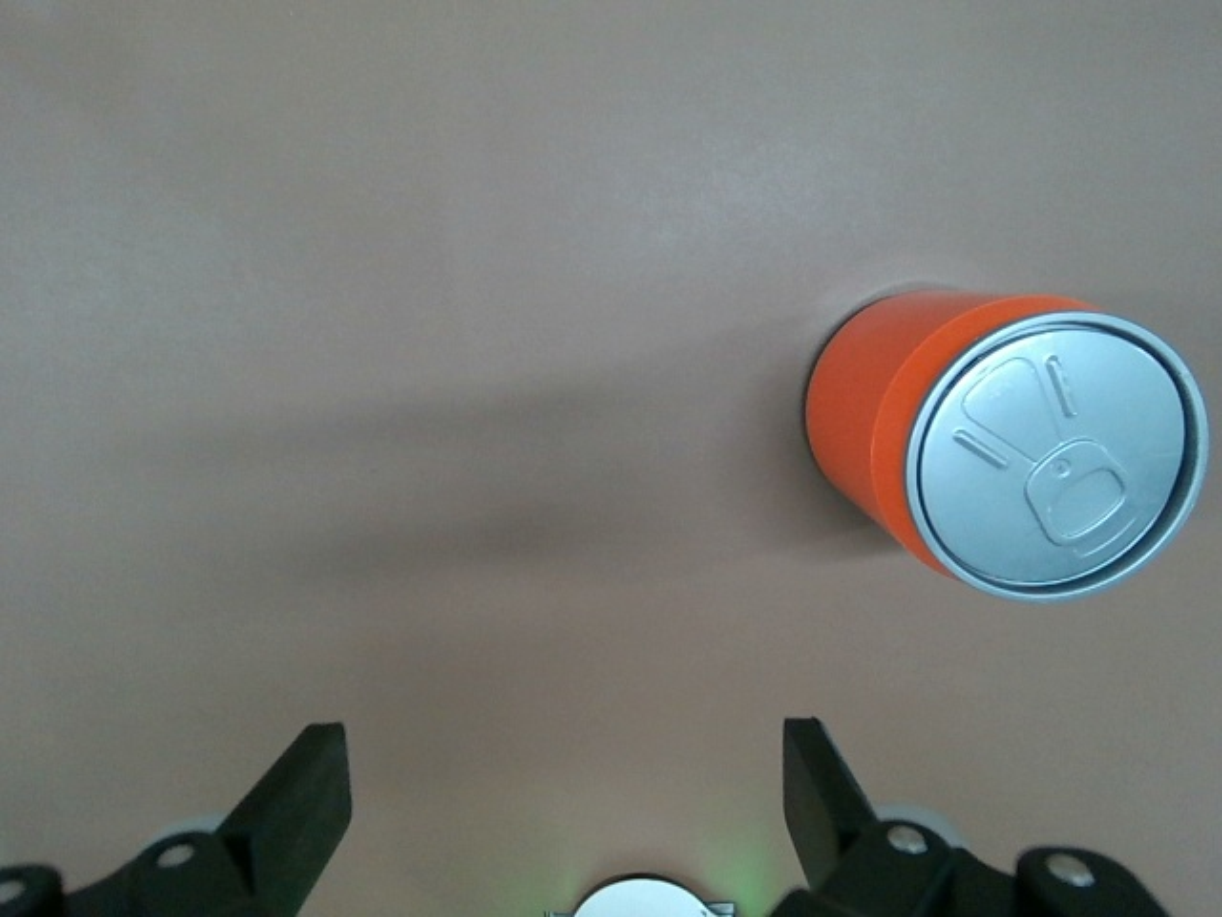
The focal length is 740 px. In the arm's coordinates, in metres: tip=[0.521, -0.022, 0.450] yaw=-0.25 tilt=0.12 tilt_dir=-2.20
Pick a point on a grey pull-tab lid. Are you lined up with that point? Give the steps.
Grey pull-tab lid: at (1058, 447)
Spot straight below the gripper: (620, 411)
Gap right in the image ≈ 0.245 m
Gap up in the image ≈ 0.011 m, after correcting for the viewing angle (in raw pixels, the point is below the landing spot)
Image right, in the arm's axes = (cos(yaw), sin(yaw)) = (cos(-0.25), sin(-0.25)) = (0.969, -0.247)
Image up, in the arm's axes = (-sin(yaw), cos(yaw)) = (0.247, 0.969)
Move = gap right × image right + gap up × image up = 0.245 × (0.969, -0.247) + 0.011 × (0.247, 0.969) = (0.240, -0.050) m
Goal = tip + move = (0.521, -0.022) + (0.240, -0.050) = (0.761, -0.072) m
Distance to move = √(0.240² + (-0.050)²) = 0.245 m
Lined up (within 0.02 m)? 0.245 ≥ 0.02, so no
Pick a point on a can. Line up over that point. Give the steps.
Can: at (1020, 438)
Spot straight below the gripper: (620, 411)
Gap right in the image ≈ 0.224 m
Gap up in the image ≈ 0.016 m, after correcting for the viewing angle (in raw pixels, the point is below the landing spot)
Image right, in the arm's axes = (cos(yaw), sin(yaw)) = (cos(-0.25), sin(-0.25)) = (0.969, -0.247)
Image up, in the arm's axes = (-sin(yaw), cos(yaw)) = (0.247, 0.969)
Move = gap right × image right + gap up × image up = 0.224 × (0.969, -0.247) + 0.016 × (0.247, 0.969) = (0.221, -0.040) m
Goal = tip + move = (0.521, -0.022) + (0.221, -0.040) = (0.742, -0.062) m
Distance to move = √(0.221² + (-0.040)²) = 0.225 m
Already lined up (within 0.02 m)? 0.225 ≥ 0.02, so no
